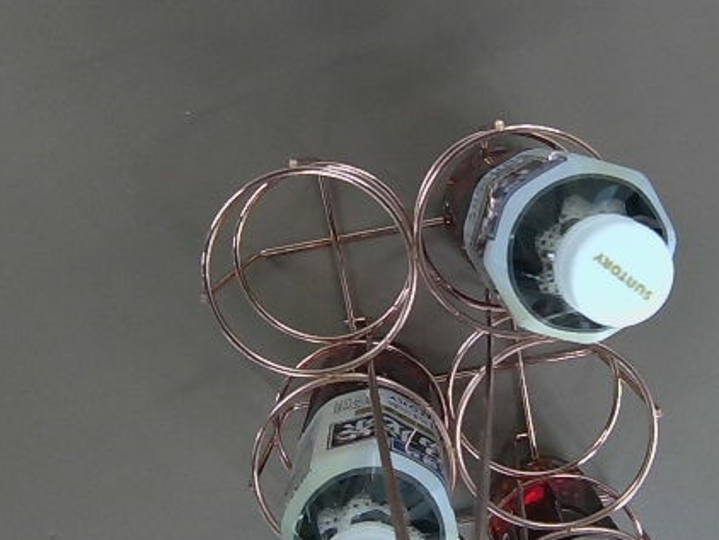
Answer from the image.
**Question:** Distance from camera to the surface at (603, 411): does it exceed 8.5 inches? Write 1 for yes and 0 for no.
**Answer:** 1

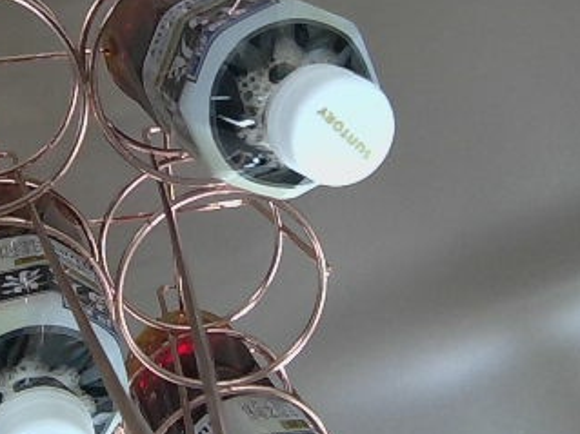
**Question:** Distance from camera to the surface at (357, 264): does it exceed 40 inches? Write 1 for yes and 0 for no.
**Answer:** 0

